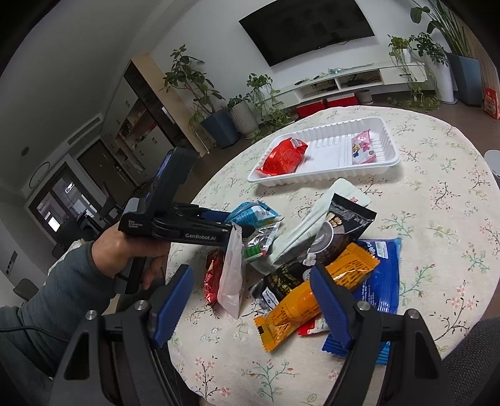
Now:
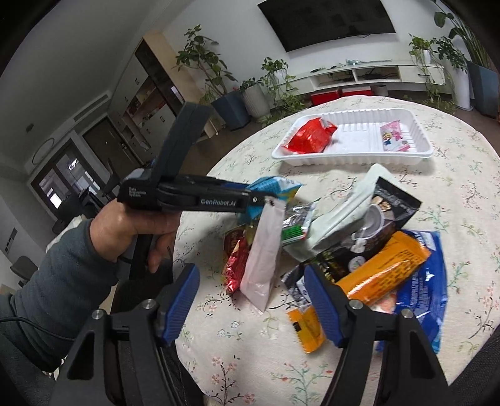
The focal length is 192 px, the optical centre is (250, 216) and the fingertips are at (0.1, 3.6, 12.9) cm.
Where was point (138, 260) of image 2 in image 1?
[133, 278]
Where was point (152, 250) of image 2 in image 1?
[146, 270]
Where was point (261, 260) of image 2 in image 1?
[229, 276]
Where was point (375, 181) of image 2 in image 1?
[331, 198]
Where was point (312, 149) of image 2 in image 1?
[283, 170]
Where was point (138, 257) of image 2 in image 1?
[134, 276]
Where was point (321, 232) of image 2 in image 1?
[281, 249]
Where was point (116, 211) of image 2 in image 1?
[114, 237]
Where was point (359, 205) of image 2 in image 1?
[315, 222]
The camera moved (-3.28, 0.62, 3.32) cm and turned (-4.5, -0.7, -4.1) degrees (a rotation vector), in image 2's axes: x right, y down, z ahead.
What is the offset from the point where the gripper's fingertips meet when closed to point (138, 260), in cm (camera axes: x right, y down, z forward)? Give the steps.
Same point in image 1: (133, 278)
Lens distortion: too large to triangulate
Depth ≈ 19.4 cm
Right of the camera ≈ -13.2 cm
Down from the camera ≈ 5.1 cm
From the fingertips = (right, down, depth) - fingertips = (-13.2, 5.1, 19.4) - (0.1, 3.6, 12.9) = (-13.3, 1.5, 6.5) cm
Would closing now pinch that exact spot? no
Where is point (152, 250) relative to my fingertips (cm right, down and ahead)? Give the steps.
Same point in image 1: (146, 270)
Lens distortion: too large to triangulate
Depth ≈ 20.1 cm
Right of the camera ≈ -11.6 cm
Down from the camera ≈ 3.9 cm
From the fingertips = (right, down, depth) - fingertips = (-11.6, 3.9, 20.1) - (0.1, 3.6, 12.9) = (-11.7, 0.3, 7.2) cm
Would closing now pinch that exact spot? no
